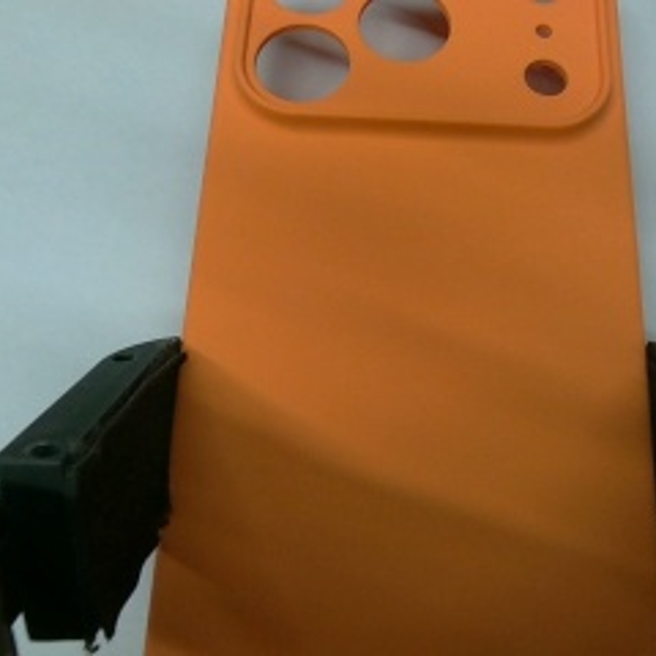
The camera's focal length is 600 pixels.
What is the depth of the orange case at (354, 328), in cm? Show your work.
Actual size ≈ 6.5 cm
Opposite edges: (187, 328), (640, 328)
Size in the image = 640 - 187 = 453 px
Depth = focal length * actual size / size in the image = 600 * 6.5 / 453 = 8.6 cm
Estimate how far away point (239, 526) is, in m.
0.079
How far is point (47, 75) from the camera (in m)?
0.132
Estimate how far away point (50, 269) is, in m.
0.121
